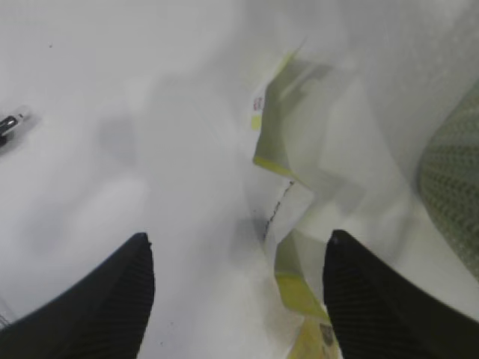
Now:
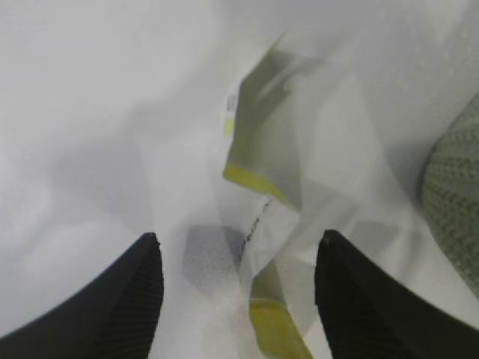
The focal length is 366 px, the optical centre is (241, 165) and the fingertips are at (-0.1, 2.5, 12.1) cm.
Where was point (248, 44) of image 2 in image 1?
[268, 52]
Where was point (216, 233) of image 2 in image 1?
[244, 215]
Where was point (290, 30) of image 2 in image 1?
[305, 42]
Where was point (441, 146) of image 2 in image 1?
[438, 137]
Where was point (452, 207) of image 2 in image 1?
[446, 189]
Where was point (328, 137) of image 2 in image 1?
[339, 132]
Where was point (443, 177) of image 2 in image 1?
[439, 164]
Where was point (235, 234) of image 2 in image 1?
[260, 215]
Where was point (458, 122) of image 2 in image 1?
[454, 115]
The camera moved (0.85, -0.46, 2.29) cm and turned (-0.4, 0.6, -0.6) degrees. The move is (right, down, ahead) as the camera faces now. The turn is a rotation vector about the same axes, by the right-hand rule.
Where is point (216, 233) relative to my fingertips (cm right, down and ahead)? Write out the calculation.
In image 1: (244, 215)
Lens distortion: small
With the camera's turn undone = (244, 215) rotated by (0.4, -0.6, 0.6) degrees = (240, 212)
Parallax in x = 240 - 216 = 24 px
Pixels from centre = 240 - 241 = -1 px
Depth = (focal length * move right - pixels from centre * move ahead) / parallax = (366 * 0.85 - (-1) * 2.29) / 24 = (311.1 - (-2.29)) / 24 = 313.39 / 24 = 13.1 cm
Right of the camera = (x - centre x) * depth / focal length = (216 - 241) * 13.1 / 366 = -0.9 cm
Down from the camera = (y - centre y) * depth / focal length = (233 - 165) * 13.1 / 366 = 2.4 cm
From the fingertips = (right, down, depth) - fingertips = (-0.9, 2.4, 13.1) - (-0.1, 2.5, 12.1) = (-0.8, -0.1, 1.0) cm
Between the fingers? maybe
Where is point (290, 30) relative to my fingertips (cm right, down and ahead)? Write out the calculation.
In image 1: (305, 42)
Lens distortion: small
With the camera's turn undone = (305, 42) rotated by (0.4, -0.6, 0.6) degrees = (303, 40)
Parallax in x = 303 - 290 = 13 px
Pixels from centre = 303 - 241 = 62 px
Depth = (focal length * move right - pixels from centre * move ahead) / parallax = (366 * 0.85 - 62 * 2.29) / 13 = (311.1 - 141.98) / 13 = 169.12 / 13 = 13.0 cm
Right of the camera = (x - centre x) * depth / focal length = (290 - 241) * 13.0 / 366 = 1.7 cm
Down from the camera = (y - centre y) * depth / focal length = (30 - 165) * 13.0 / 366 = -4.8 cm
From the fingertips = (right, down, depth) - fingertips = (1.7, -4.8, 13.0) - (-0.1, 2.5, 12.1) = (1.8, -7.3, 0.9) cm
Between the fingers? no
